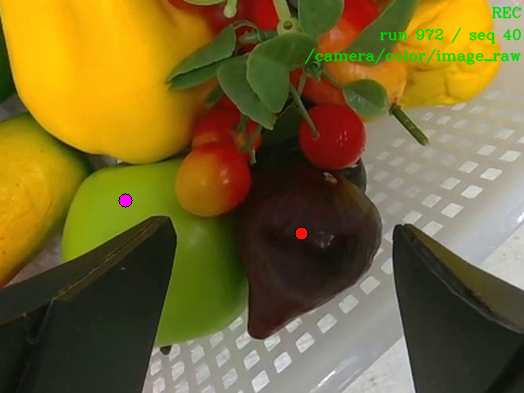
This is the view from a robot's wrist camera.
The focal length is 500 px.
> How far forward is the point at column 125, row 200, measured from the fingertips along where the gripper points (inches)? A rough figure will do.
about 1 in
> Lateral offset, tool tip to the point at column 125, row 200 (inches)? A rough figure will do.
left: 2 in
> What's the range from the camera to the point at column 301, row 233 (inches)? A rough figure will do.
about 6 in
